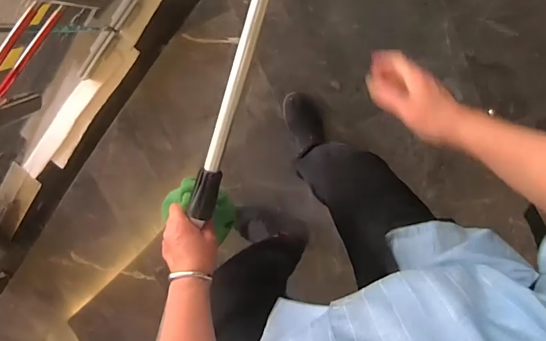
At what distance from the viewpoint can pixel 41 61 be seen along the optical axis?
100.7 cm

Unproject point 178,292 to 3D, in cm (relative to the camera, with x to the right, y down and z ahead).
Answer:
(-12.2, 16.7, 52.8)

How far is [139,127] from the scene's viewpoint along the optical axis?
1146 millimetres

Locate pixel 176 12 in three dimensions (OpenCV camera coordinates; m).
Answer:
(-0.264, -0.428, 1.044)

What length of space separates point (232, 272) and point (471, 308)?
548 mm

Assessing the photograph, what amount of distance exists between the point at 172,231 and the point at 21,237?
97.7cm

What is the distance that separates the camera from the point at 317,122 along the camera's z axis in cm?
115.6

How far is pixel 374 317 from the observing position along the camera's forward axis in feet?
0.995

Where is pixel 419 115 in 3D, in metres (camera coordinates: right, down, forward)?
(0.179, -0.061, 0.478)

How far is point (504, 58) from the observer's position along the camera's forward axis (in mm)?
1196

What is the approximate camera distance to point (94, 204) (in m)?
1.215

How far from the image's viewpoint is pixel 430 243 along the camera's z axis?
518 millimetres

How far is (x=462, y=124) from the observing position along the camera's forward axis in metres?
0.447

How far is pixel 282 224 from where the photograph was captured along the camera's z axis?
1.267 meters
